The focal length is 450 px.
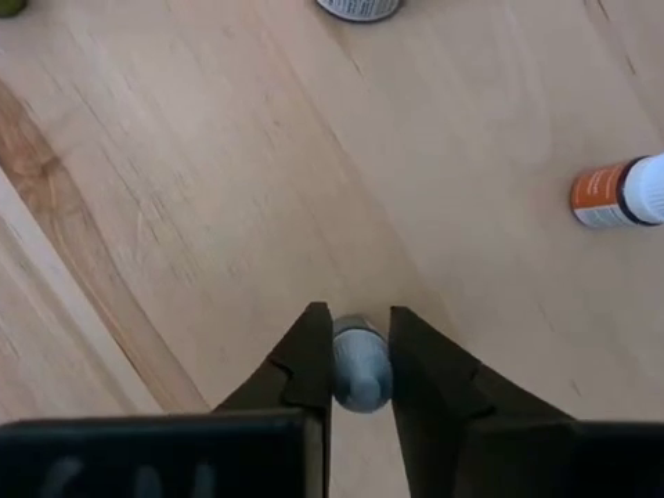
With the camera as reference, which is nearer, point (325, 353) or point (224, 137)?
point (325, 353)

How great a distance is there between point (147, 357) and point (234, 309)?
0.103 ft

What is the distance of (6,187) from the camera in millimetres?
135

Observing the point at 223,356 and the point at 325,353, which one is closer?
the point at 325,353

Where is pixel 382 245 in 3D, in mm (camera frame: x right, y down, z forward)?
(16, -1, 143)

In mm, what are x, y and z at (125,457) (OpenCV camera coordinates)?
(-16, 16, 35)

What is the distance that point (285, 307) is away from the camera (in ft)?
0.465

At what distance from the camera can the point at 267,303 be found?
0.141 metres

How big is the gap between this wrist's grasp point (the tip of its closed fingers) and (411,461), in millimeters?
33

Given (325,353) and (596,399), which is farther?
(596,399)

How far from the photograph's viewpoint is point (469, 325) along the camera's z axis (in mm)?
146

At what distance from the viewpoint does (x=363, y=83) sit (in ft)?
0.463

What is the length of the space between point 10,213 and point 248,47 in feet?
0.292

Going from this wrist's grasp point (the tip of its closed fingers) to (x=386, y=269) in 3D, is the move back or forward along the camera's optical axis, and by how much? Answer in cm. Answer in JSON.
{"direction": "forward", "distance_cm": 3.4}

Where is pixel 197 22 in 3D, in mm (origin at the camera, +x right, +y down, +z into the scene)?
(-41, -69, 137)

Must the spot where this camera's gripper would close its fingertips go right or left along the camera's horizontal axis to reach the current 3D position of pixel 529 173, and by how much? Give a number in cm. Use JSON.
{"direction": "right", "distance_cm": 5.3}

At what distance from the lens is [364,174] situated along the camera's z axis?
0.466 feet

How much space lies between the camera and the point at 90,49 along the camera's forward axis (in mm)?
133

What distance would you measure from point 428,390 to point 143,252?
0.332 ft

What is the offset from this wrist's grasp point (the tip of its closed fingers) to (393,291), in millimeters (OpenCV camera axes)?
(10, -6, 34)

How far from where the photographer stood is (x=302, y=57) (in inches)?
5.49

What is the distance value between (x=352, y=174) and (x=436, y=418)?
88mm

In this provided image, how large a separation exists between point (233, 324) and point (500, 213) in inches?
3.65

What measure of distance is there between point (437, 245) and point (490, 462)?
9.5 centimetres

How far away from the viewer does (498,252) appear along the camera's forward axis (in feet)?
0.477
